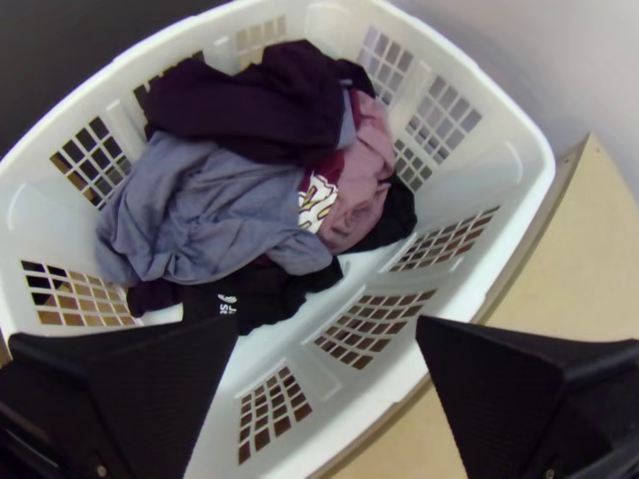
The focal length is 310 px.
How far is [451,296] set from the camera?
0.688ft

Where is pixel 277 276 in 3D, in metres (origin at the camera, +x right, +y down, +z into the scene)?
(-0.051, 0.045, 0.369)

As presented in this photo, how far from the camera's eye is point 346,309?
1.352ft

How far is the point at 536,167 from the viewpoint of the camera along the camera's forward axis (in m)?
0.276

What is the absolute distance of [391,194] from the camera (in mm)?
461

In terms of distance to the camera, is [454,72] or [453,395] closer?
[453,395]

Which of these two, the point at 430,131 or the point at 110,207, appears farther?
the point at 430,131

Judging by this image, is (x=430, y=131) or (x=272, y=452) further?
(x=430, y=131)

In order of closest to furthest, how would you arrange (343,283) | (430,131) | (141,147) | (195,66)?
(195,66), (141,147), (430,131), (343,283)

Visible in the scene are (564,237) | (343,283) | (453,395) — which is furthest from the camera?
(343,283)

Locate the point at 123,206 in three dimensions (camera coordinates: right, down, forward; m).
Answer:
(-0.227, -0.040, 0.302)

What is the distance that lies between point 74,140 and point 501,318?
45.6 cm

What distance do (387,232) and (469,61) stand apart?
27.9 cm

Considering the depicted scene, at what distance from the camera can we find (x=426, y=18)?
0.441 metres

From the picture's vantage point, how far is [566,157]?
0.295 meters

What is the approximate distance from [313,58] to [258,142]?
0.139 m

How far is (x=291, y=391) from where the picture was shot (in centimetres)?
26.5

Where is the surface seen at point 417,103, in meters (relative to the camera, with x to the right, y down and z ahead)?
(0.137, -0.193, 0.387)

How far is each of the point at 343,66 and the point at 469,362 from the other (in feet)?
1.458

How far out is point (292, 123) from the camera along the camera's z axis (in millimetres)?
317

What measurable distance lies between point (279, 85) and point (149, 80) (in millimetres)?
155

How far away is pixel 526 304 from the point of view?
8.22 inches

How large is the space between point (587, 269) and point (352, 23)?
0.436 m
